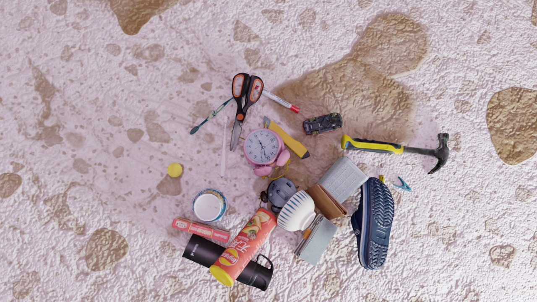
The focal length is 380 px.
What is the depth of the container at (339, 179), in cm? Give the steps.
Edge pixels: (357, 166), (331, 195)
Actual size parallel to the image plane ≈ 10.9 cm
Size in the image = √((357 - 331)² + (195 - 166)²) = 39 px
Depth = focal length · actual size / size in the image = 380 · 10.9 / 39 = 106.2 cm
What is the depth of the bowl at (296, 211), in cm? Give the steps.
Edge pixels: (310, 196), (284, 229)
Actual size parallel to the image plane ≈ 11.3 cm
Size in the image = √((310 - 284)² + (229 - 196)²) = 42 px
Depth = focal length · actual size / size in the image = 380 · 11.3 / 42 = 102.2 cm
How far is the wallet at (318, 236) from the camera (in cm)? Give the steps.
Edge pixels: (328, 219), (303, 260)
Actual size parallel to the image plane ≈ 13.1 cm
Size in the image = √((328 - 303)² + (260 - 219)²) = 48 px
Depth = focal length · actual size / size in the image = 380 · 13.1 / 48 = 103.7 cm
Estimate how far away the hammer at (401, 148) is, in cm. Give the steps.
Edge pixels: (341, 147), (448, 146)
Actual size parallel to the image plane ≈ 31.5 cm
Size in the image = √((448 - 341)² + (147 - 146)²) = 107 px
Depth = focal length · actual size / size in the image = 380 · 31.5 / 107 = 111.9 cm
